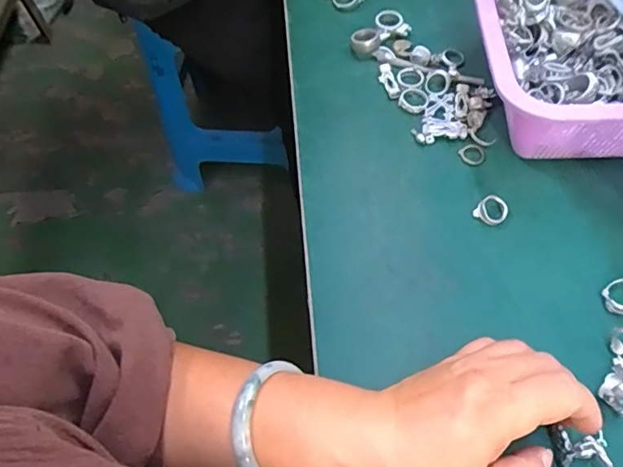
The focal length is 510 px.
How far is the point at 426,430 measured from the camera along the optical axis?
0.238 m

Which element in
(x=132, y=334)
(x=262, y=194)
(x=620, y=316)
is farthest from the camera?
(x=262, y=194)

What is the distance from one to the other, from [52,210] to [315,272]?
1175 mm

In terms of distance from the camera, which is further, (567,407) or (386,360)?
(386,360)

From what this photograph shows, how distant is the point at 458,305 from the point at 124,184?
1.165 metres

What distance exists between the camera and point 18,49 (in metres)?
1.544

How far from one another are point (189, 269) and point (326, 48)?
0.829m

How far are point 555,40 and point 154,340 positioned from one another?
370 millimetres

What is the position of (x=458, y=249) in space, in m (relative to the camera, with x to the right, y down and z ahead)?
(0.104, 0.012, 0.353)

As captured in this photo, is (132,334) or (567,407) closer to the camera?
(567,407)

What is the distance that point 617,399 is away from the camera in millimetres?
276

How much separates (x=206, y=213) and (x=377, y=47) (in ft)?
2.964

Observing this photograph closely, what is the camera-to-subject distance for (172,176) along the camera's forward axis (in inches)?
51.00

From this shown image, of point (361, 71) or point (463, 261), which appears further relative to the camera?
point (361, 71)

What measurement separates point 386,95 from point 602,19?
19.5 cm

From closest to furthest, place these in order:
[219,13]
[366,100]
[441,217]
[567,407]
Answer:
1. [567,407]
2. [441,217]
3. [366,100]
4. [219,13]

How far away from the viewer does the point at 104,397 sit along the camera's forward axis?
26.1cm

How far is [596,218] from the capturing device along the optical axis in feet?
1.164

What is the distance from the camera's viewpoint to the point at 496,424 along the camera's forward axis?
0.749ft

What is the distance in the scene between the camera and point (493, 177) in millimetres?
384

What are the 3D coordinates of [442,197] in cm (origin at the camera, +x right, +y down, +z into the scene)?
(9.9, -2.7, 37.6)

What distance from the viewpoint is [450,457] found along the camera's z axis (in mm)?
230

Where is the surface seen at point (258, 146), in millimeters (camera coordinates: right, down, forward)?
(-118, -196, 1165)
